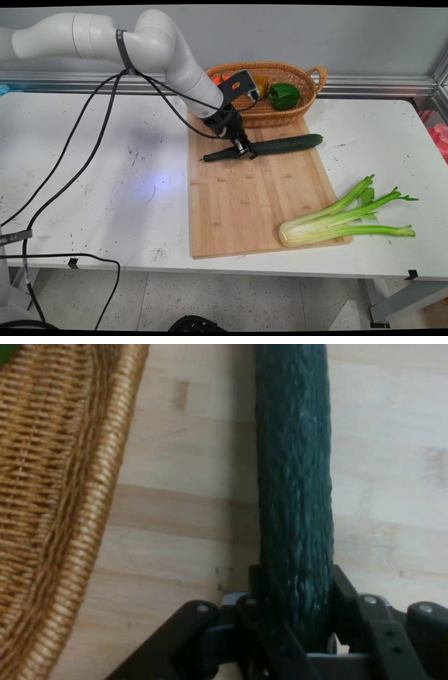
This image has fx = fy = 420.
Does the camera see the cucumber at pixel (293, 483) at a greater distance than the wicker basket at pixel (49, 498)?
No

At what distance from the camera does the spot at (168, 548) appear?
~222 millimeters

How far from the camera would you say the spot at (432, 506) is?
~230 millimeters

is the spot at (216, 533) closer than 300 millimeters to the camera
Yes

